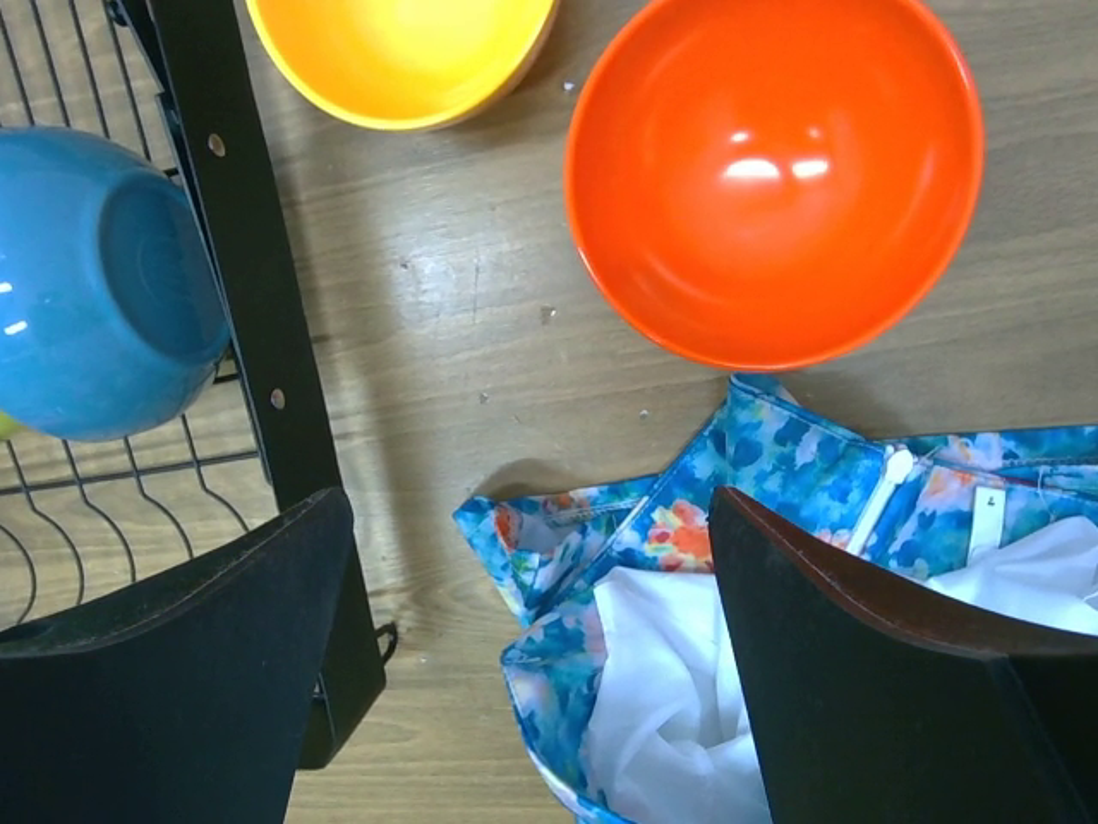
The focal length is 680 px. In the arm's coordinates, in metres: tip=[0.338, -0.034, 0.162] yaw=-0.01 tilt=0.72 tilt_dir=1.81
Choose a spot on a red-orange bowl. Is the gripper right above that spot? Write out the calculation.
Red-orange bowl: pixel (772, 172)
Where the gripper would land: (612, 400)
Error right in the picture: about 0.059 m
Error up in the picture: about 0.085 m
Picture right, in the arm's axes = (cos(yaw), sin(yaw)) = (cos(-0.01), sin(-0.01)) = (1.000, -0.010)
Picture up, in the arm's axes = (-sin(yaw), cos(yaw)) = (0.010, 1.000)
Move = error right * picture right + error up * picture up = 0.059 * (1.000, -0.010) + 0.085 * (0.010, 1.000) = (0.060, 0.084) m
New position = tip + move = (0.338, -0.034) + (0.060, 0.084) = (0.398, 0.050) m
Distance to move = sqrt(0.060^2 + 0.084^2) = 0.103 m
Lined up (within 0.02 m)? 0.103 >= 0.02, so no
